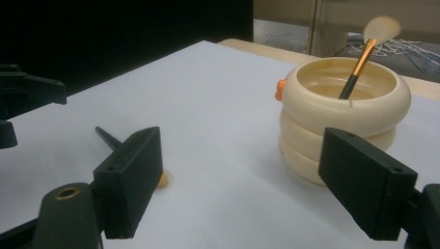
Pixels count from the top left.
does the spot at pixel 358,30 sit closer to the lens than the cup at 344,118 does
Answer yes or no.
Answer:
no
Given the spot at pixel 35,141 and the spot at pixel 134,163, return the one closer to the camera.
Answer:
spot at pixel 134,163
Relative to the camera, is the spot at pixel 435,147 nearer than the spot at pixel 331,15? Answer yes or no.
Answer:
yes
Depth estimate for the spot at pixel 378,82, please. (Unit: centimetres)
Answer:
21.0
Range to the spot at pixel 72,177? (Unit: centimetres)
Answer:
28.0
